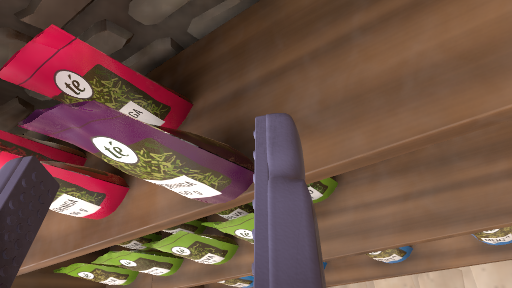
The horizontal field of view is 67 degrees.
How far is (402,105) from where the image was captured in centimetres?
28.3

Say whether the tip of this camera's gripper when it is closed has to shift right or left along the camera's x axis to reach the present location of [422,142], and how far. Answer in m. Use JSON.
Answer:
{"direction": "right", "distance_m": 0.118}

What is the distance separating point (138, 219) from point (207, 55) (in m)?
0.204

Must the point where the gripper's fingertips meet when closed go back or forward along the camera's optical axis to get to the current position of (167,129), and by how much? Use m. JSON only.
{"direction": "forward", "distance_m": 0.165}

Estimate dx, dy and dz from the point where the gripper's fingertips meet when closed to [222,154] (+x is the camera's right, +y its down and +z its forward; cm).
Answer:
(-2.8, 1.1, 19.4)

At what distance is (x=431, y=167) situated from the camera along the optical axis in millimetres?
609

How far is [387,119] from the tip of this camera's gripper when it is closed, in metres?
0.194

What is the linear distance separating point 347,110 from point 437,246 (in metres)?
0.739

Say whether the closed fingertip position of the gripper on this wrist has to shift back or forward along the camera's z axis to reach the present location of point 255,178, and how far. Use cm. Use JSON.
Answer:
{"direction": "back", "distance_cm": 2.3}

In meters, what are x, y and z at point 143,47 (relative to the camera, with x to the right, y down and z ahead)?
(-0.147, -0.126, 0.505)

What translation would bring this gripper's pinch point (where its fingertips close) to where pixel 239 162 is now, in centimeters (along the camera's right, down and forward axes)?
(-1.5, 1.8, 20.9)

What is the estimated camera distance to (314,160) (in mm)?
314

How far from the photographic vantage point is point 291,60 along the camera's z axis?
367 millimetres

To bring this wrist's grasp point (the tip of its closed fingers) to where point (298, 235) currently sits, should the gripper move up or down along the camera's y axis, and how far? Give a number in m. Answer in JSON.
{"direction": "down", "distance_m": 0.021}

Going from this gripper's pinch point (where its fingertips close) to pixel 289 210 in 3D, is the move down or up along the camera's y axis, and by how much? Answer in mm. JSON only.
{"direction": "down", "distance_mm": 17}

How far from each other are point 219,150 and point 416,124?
0.150m

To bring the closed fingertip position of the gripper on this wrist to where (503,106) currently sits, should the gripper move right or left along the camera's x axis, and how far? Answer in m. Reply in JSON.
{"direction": "right", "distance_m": 0.154}

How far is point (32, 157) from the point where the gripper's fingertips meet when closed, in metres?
0.073

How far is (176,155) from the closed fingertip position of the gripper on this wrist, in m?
0.178

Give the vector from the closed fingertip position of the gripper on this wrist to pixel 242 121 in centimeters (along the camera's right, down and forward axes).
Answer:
(-1.4, -2.0, 26.3)
